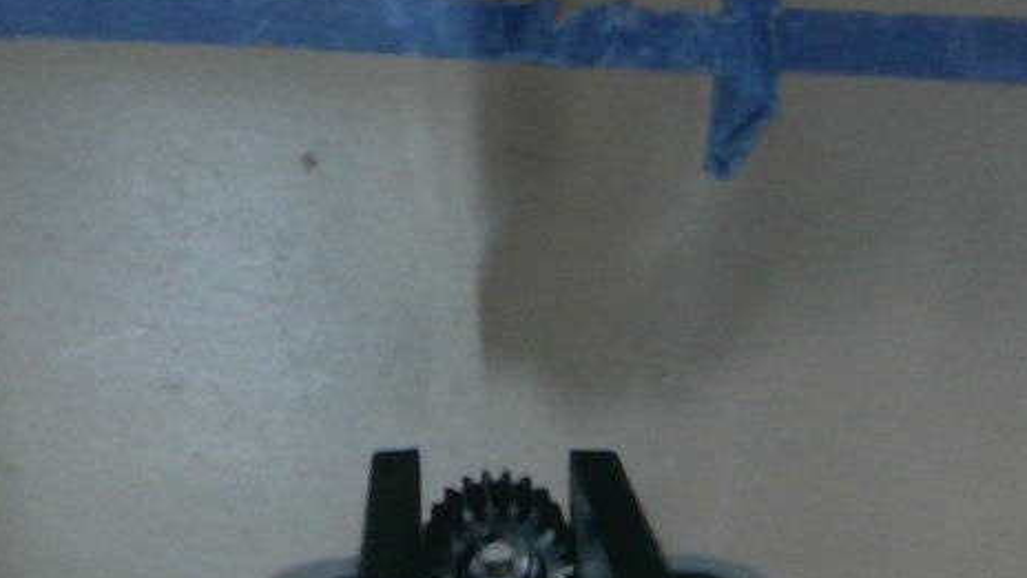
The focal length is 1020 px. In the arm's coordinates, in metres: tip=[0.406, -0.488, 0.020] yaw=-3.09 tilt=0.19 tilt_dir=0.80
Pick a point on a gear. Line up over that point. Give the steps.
Gear: pixel (494, 537)
Going straight down, the gripper lands at: (496, 521)
Gap right in the picture ≈ 0.000 m
Gap up in the picture ≈ 0.003 m
Picture right, in the arm's axes = (cos(yaw), sin(yaw)) = (cos(-3.09), sin(-3.09)) = (-0.999, -0.052)
Picture up, in the arm's axes = (-sin(yaw), cos(yaw)) = (0.052, -0.999)
Move = gap right · picture right + gap up · picture up = 0.000 · (-0.999, -0.052) + 0.003 · (0.052, -0.999) = (0.000, -0.003) m
Target = tip + move = (0.406, -0.488) + (0.000, -0.003) = (0.406, -0.491) m
Distance to move = √(0.000² + (-0.003)²) = 0.003 m
Lined up before the move (within 0.02 m)? 0.003 < 0.02, so yes
